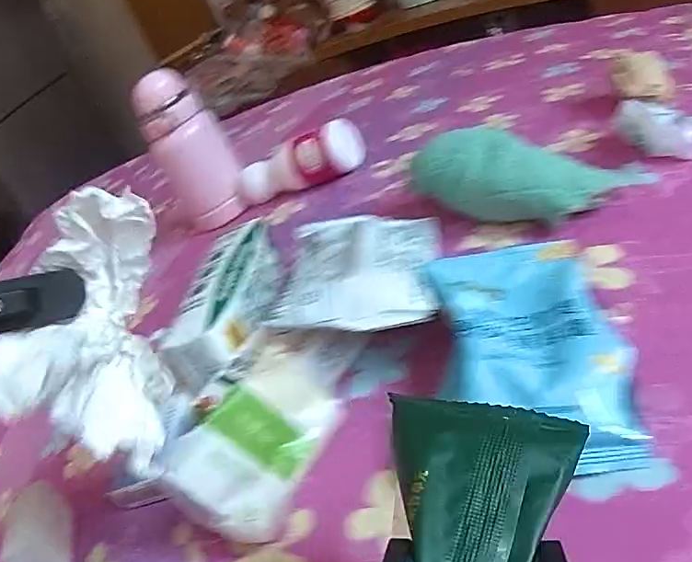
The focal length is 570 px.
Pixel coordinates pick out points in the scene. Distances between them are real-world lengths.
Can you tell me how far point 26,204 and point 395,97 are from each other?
61.50 inches

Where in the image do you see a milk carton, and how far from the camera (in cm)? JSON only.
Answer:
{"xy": [229, 292], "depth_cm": 32.4}

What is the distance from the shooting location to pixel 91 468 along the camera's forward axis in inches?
13.44

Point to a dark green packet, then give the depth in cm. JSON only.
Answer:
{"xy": [478, 558], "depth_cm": 9.8}

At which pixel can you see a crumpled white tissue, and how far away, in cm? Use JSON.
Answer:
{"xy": [91, 338], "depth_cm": 19.1}

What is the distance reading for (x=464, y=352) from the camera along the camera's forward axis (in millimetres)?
216

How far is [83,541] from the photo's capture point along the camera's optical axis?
0.950ft

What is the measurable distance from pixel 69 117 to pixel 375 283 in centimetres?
210.4

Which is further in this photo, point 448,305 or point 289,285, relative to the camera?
point 289,285

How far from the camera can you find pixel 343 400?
275 mm

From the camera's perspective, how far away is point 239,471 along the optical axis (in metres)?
0.223

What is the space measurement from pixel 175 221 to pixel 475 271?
18.58 inches

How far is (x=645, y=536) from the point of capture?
15.3 centimetres

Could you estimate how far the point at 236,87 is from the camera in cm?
159.8

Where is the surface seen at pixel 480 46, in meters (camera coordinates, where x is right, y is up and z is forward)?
(0.166, 0.330, 0.720)

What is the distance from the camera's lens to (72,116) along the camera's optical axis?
1.950 meters

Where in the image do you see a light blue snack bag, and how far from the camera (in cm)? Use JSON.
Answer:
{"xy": [542, 347], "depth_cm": 21.2}

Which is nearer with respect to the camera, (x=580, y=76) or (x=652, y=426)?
(x=652, y=426)

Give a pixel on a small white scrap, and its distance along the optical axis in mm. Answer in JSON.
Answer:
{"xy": [40, 540], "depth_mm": 264}

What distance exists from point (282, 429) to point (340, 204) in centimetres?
25.7

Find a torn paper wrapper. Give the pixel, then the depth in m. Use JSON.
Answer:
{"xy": [358, 282], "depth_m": 0.268}

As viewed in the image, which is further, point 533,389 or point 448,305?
point 448,305

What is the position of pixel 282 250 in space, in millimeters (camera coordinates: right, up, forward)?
(-50, 25, 443)
